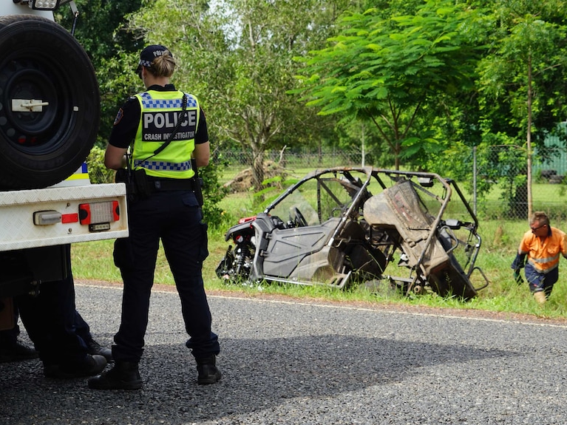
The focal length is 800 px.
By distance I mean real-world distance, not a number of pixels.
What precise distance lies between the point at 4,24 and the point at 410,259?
6.42m

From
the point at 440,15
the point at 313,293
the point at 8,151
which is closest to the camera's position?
the point at 8,151

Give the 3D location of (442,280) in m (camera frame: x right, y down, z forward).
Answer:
(1.91, 0.82, 9.57)

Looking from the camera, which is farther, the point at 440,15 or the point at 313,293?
the point at 440,15

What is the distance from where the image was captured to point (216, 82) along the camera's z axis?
72.8ft

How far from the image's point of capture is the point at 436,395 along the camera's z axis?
191 inches

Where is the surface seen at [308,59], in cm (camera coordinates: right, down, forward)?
(51, -313, 1637)

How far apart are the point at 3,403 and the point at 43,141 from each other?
1.65 meters

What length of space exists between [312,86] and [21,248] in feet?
46.1

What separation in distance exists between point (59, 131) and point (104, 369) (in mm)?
1944

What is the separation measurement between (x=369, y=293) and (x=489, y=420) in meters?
5.29

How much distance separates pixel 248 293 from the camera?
32.1ft

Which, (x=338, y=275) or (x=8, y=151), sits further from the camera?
(x=338, y=275)

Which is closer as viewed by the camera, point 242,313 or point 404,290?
point 242,313

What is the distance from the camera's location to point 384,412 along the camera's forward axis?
450cm

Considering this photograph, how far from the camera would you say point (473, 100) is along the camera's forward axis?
20.1 metres

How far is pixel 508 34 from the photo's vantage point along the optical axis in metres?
15.8

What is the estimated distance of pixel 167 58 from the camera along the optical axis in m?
4.92

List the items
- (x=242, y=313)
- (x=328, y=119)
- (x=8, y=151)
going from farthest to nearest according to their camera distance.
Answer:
(x=328, y=119) → (x=242, y=313) → (x=8, y=151)

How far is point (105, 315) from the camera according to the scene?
7.92 metres

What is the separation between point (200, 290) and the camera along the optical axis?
5089 millimetres

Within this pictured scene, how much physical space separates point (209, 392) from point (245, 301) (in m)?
4.11

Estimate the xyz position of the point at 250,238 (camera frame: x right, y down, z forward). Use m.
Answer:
(-0.44, 0.35, 10.88)
